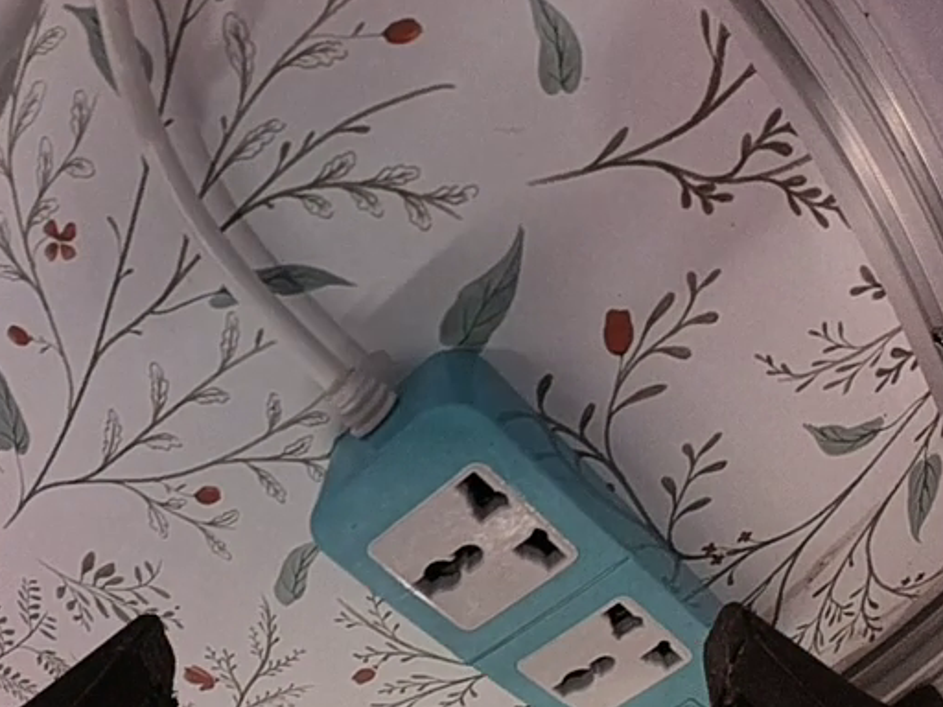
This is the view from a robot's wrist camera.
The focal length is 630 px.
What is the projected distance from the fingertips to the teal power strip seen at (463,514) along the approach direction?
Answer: 36 mm
